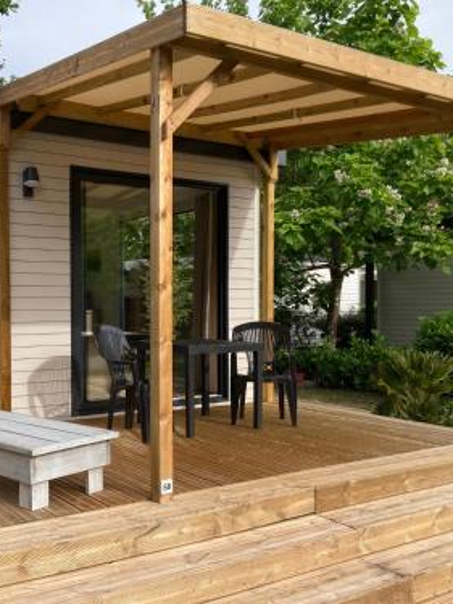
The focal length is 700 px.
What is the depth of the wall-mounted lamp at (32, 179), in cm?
511.7
